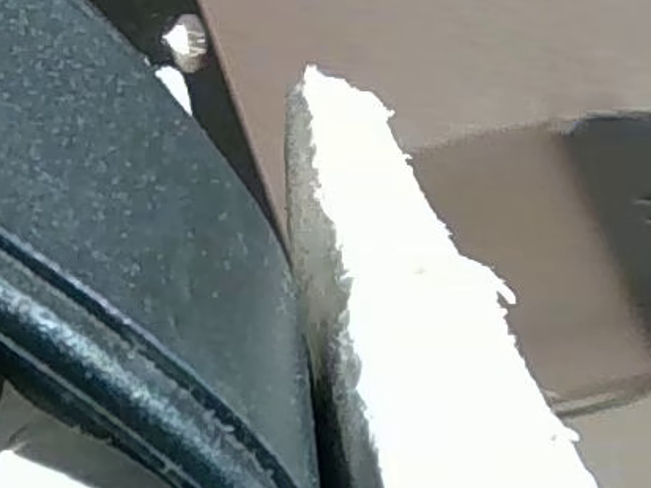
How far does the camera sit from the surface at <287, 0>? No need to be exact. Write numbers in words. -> thirty-five centimetres
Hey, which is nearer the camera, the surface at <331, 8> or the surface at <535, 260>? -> the surface at <331, 8>
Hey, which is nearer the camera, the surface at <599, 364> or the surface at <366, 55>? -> the surface at <366, 55>
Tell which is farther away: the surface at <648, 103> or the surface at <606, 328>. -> the surface at <606, 328>
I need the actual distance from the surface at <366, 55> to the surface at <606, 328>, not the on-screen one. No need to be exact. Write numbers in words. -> eighteen centimetres
